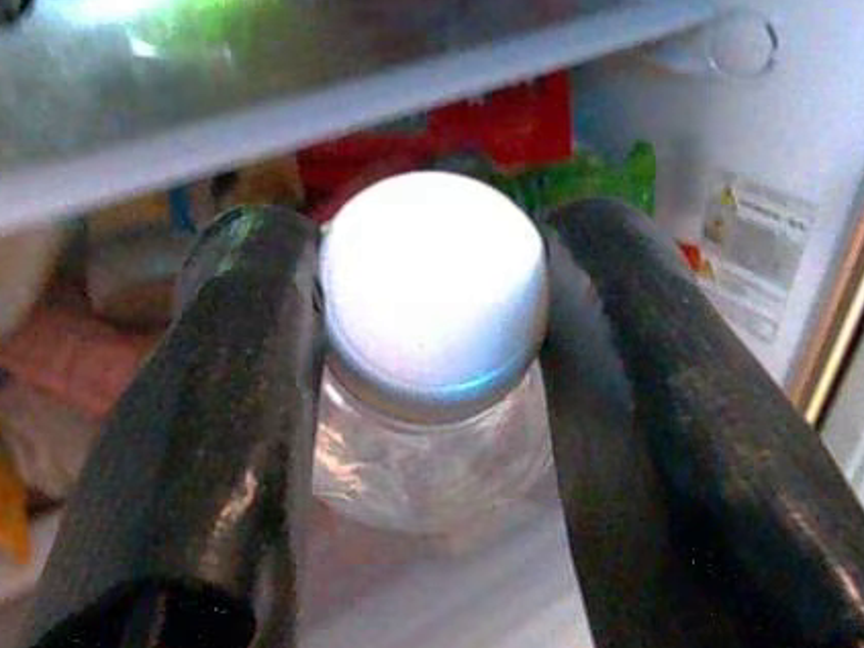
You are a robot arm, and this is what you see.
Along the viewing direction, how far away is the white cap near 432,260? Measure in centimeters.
Its depth is about 9.2 centimeters.

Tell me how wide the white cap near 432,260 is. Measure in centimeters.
Approximately 2.4 centimeters.

